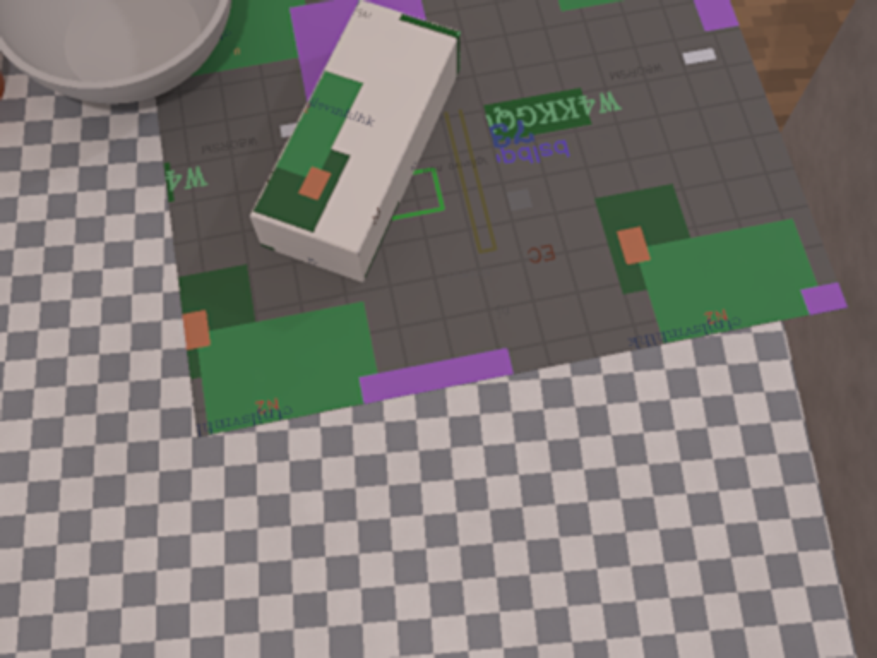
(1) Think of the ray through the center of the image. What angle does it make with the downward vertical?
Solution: 21°
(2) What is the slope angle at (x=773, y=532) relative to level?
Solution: 0°
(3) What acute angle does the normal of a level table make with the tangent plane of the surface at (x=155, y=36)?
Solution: 90°
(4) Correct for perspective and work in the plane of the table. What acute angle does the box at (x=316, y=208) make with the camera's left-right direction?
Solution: 69°
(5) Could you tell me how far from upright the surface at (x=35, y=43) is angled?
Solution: 33°
